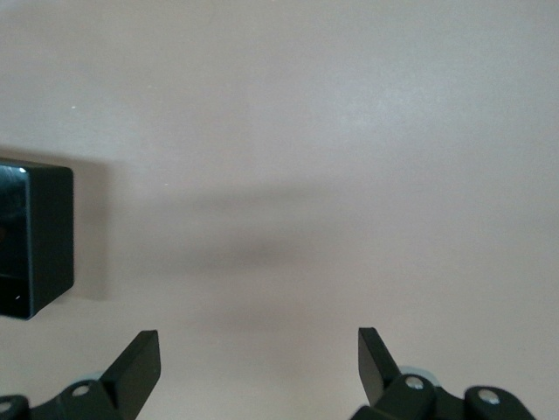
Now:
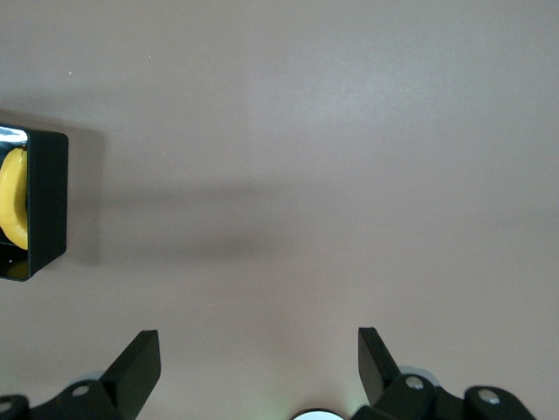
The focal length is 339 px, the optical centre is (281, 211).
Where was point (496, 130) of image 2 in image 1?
[532, 147]
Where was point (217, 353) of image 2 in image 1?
[227, 393]
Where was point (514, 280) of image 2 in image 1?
out of view
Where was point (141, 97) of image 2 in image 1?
[142, 128]
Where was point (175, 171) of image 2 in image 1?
[178, 202]
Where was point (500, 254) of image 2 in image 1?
[545, 288]
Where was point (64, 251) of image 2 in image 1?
[71, 286]
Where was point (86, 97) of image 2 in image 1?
[90, 130]
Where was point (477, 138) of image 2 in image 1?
[509, 157]
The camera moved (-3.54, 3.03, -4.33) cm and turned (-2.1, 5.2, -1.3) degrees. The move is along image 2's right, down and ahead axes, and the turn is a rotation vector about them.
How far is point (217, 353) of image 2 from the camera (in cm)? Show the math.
Same point in image 1: (227, 393)
Lens distortion: small
Without the rotation = (227, 393) rotated by (2.1, -5.2, 1.3) degrees = (192, 379)
Shift in y = 379 − 353 = 26 px
Pixels from centre = 379 − 211 = 168 px
Depth = (focal length × move down − pixels from centre × move ahead) ÷ shift = (339 × 3.03 − 168 × (-4.33)) ÷ 26 = (1027.17 − (-727.44)) ÷ 26 = 1754.61 ÷ 26 = 67.5 cm
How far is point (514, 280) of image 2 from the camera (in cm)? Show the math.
Same point in image 1: out of view, so can't triangulate
Estimated depth ≈ 60.2 cm
